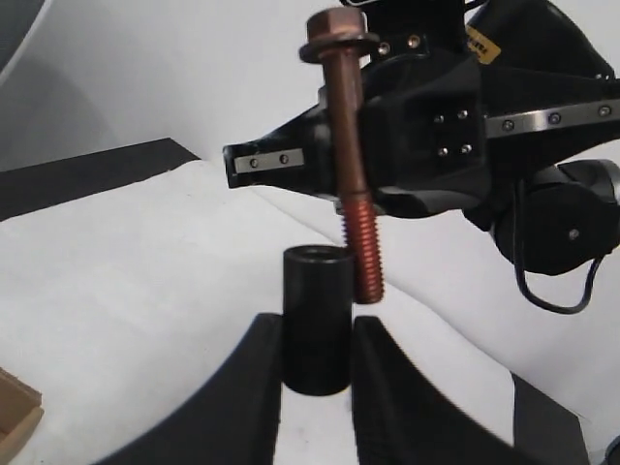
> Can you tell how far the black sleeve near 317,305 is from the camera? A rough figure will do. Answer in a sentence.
The photo places the black sleeve near 317,305 at a depth of 11 centimetres.
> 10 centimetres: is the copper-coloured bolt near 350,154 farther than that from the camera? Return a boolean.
True
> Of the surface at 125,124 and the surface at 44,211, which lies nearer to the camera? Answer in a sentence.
Between the surface at 125,124 and the surface at 44,211, the one that comes first in depth is the surface at 44,211.
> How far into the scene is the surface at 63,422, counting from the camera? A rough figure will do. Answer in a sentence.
The photo places the surface at 63,422 at a depth of 35 centimetres.
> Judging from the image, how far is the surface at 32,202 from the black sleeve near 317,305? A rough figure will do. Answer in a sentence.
The surface at 32,202 and the black sleeve near 317,305 sit about 51 centimetres from each other.
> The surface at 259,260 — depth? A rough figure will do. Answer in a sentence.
The distance from the camera to the surface at 259,260 comes out to 64 centimetres.
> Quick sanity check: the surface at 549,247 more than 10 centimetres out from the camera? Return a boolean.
True
